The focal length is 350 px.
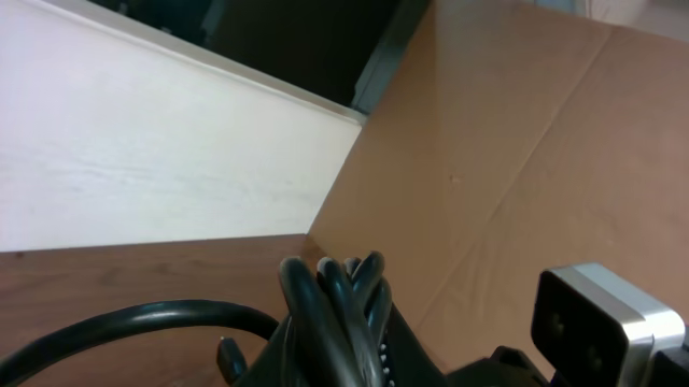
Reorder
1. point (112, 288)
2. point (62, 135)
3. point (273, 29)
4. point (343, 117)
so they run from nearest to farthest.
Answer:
point (62, 135)
point (112, 288)
point (273, 29)
point (343, 117)

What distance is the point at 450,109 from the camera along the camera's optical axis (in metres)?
0.844

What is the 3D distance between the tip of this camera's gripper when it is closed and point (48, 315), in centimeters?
55.9

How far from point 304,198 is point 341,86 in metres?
0.328

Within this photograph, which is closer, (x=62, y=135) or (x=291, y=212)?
(x=62, y=135)

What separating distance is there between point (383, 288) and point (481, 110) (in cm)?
79.8

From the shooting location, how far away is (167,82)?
0.561 metres

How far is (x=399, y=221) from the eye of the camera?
0.895 m

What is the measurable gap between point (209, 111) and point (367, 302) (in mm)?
635

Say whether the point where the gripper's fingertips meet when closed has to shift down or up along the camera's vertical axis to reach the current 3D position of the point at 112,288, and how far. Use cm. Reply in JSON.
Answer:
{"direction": "down", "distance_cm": 11.8}

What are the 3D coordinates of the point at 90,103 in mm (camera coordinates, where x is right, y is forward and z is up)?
(-371, 500, 131)

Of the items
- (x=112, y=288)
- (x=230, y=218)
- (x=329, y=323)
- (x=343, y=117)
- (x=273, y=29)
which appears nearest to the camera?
(x=329, y=323)

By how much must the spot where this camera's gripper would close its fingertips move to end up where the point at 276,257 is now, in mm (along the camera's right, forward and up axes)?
(-174, 768, -124)

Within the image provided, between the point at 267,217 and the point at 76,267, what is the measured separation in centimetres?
42.0

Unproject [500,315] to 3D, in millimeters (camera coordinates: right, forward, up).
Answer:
(328, 746, -262)

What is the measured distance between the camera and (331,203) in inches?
40.31

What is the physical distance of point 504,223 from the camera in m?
0.758

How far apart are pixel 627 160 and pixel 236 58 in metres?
0.793

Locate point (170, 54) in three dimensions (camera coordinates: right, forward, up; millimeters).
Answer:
(-275, 542, 218)

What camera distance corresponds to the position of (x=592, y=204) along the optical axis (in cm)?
67.5

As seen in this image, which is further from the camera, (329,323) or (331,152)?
(331,152)

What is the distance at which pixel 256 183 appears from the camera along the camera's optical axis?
31.98 inches

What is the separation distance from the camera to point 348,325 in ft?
0.241

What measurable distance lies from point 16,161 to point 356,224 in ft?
2.299

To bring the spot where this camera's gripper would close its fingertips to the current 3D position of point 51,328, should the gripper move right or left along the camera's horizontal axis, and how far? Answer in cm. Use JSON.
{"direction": "left", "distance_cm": 38.4}

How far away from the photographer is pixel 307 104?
2.627 feet
